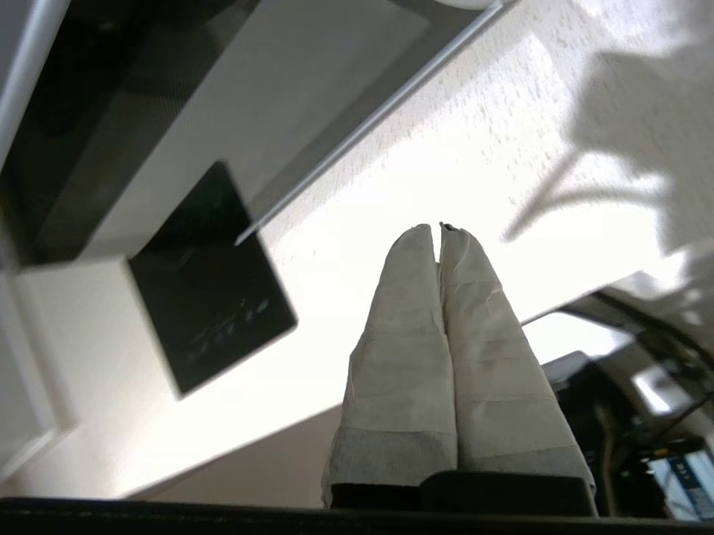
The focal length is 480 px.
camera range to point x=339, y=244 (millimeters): 483
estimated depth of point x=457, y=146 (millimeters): 376
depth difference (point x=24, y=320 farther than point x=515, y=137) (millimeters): 756
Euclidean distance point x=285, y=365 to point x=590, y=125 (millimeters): 423
